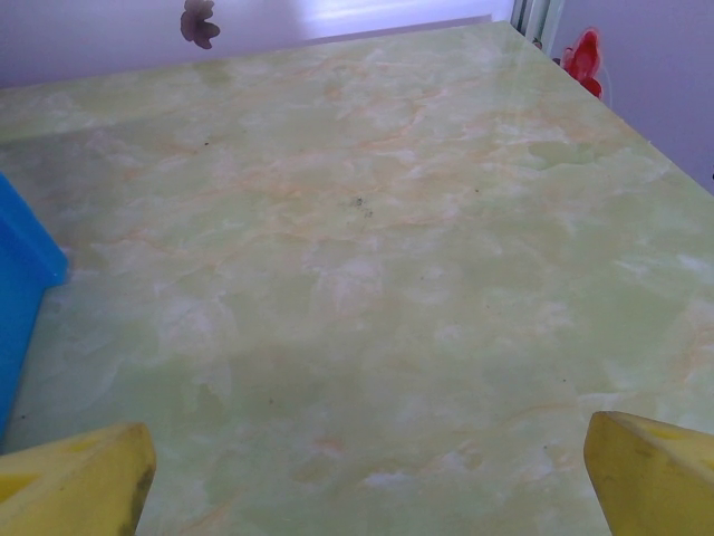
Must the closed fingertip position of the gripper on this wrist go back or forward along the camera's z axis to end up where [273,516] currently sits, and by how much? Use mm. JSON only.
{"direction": "forward", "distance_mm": 48}

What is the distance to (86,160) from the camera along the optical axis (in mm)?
281

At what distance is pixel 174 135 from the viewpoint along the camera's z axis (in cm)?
29.5

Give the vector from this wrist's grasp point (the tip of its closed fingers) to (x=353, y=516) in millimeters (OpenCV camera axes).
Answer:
(-4, 44, 47)

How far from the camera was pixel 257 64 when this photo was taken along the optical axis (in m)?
0.363

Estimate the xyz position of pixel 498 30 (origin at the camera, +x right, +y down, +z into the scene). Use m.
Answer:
(0.124, -0.213, 0.386)

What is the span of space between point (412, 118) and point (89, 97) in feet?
0.834

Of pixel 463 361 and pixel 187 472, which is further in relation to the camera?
pixel 463 361

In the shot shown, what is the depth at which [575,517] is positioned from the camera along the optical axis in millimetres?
136

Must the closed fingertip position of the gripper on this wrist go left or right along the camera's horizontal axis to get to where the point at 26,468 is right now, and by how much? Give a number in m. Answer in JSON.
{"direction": "left", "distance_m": 0.057}

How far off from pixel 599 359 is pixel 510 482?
0.064 meters

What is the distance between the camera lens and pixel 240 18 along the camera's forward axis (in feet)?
1.240

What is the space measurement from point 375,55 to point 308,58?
56 mm

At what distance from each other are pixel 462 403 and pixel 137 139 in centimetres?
27.0

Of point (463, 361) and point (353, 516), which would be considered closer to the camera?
point (353, 516)

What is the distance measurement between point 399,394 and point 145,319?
0.118m

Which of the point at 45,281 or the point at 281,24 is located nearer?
the point at 45,281

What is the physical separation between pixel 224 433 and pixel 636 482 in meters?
0.131

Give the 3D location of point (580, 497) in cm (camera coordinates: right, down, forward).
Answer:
(7.2, 7.5, 14.0)

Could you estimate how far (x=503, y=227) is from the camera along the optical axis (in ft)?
0.730

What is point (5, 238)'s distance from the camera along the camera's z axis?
17.8 centimetres

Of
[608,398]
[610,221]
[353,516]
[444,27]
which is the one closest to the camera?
[353,516]

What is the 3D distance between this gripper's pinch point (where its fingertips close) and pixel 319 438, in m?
0.071

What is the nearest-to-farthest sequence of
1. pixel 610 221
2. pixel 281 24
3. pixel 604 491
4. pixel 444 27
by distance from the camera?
pixel 604 491, pixel 610 221, pixel 281 24, pixel 444 27

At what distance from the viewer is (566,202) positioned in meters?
0.233

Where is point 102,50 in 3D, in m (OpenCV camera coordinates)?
(-0.223, -0.188, 0.372)

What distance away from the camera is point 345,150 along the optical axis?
0.274 metres
